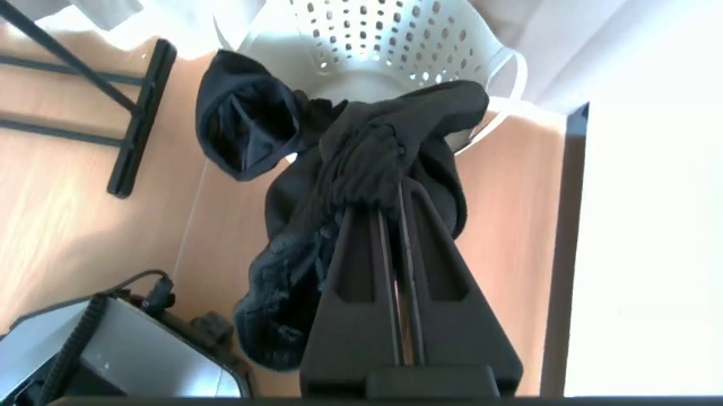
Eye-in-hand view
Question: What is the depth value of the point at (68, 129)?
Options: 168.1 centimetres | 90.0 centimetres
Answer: 90.0 centimetres

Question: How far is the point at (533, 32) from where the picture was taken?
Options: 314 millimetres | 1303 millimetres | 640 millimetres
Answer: 640 millimetres

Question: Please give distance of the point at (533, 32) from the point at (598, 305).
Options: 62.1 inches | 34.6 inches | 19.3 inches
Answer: 19.3 inches

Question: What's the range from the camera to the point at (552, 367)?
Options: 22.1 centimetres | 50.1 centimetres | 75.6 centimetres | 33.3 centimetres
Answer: 75.6 centimetres

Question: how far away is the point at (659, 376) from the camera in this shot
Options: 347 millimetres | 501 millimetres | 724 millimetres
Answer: 501 millimetres

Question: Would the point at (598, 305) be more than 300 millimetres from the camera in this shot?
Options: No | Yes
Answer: Yes

